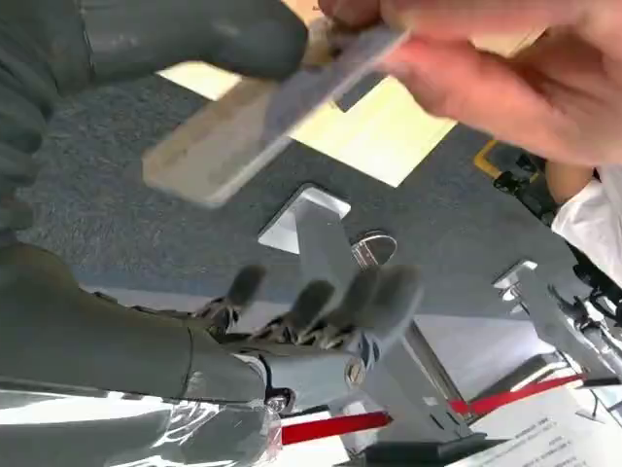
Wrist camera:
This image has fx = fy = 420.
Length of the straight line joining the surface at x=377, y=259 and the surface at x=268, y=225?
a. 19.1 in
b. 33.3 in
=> b
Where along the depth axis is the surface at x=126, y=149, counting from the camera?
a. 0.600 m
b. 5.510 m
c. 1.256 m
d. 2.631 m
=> c
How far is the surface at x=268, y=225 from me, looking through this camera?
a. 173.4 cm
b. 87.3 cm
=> a
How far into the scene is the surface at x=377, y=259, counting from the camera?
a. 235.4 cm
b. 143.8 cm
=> a
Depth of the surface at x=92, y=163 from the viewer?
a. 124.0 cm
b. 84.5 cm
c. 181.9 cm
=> a
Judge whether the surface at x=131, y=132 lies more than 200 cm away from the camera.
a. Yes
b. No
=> b
